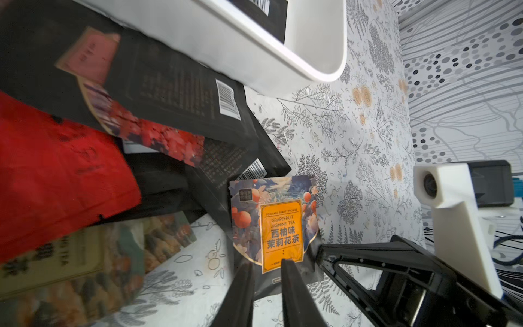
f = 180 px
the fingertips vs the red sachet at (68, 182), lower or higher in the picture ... Lower
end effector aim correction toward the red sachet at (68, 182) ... Left by 7.7 centimetres / up by 5.0 centimetres
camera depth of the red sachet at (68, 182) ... 7.2 centimetres
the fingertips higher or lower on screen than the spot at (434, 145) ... Lower
